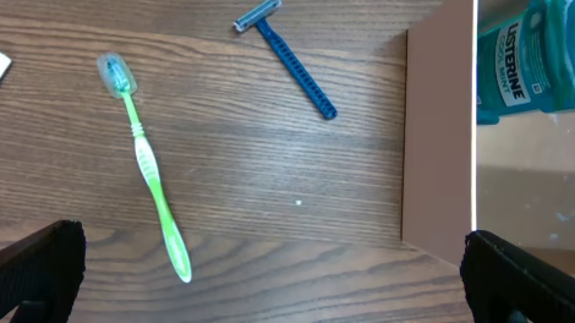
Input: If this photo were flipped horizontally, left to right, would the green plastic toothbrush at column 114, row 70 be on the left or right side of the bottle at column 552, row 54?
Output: right
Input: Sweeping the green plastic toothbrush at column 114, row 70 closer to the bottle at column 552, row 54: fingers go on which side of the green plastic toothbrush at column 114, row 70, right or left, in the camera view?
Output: left
